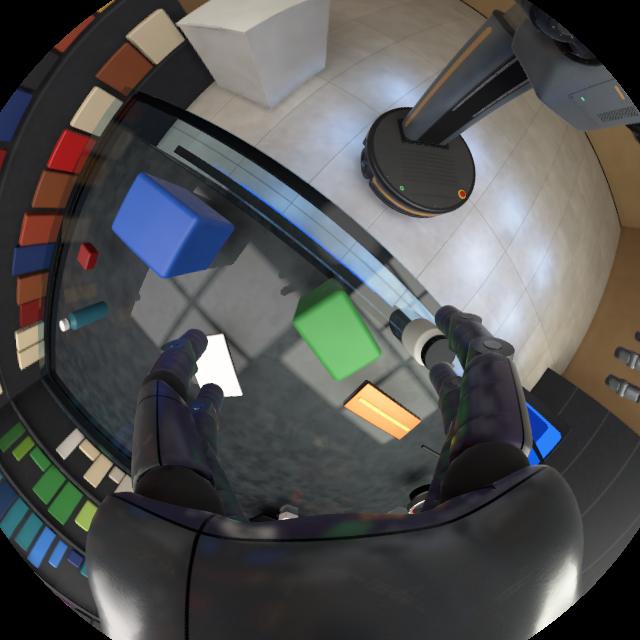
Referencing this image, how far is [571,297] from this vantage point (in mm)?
1284

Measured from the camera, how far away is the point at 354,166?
1.046 meters

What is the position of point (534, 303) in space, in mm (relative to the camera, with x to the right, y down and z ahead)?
(1749, -135, 1293)

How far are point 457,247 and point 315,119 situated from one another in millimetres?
1128

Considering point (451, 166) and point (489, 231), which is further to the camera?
point (489, 231)

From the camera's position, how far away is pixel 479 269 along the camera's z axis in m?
1.218

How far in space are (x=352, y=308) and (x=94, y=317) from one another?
0.512 meters

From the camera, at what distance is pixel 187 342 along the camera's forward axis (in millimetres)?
116

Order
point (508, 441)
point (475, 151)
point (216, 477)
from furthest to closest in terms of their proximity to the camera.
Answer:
point (475, 151) > point (216, 477) > point (508, 441)

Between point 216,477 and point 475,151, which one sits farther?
point 475,151

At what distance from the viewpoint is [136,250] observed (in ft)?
0.692

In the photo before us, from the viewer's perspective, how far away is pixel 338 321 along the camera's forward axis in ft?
0.832

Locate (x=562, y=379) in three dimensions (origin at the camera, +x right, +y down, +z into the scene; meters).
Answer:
(2.329, 0.572, 1.263)

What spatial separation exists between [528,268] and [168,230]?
204.9 centimetres

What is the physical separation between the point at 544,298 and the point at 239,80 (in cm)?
265.3

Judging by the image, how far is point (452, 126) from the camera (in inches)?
22.66

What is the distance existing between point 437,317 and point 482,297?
1528mm

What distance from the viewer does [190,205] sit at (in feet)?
0.713

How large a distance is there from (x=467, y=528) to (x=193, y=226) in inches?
11.17

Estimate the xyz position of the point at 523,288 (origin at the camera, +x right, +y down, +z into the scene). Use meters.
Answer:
(1.551, -0.240, 1.256)

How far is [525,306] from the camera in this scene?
51.11 inches

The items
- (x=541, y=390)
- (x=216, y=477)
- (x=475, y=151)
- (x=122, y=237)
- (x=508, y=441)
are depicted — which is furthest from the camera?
(x=541, y=390)

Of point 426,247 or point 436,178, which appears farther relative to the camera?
point 426,247
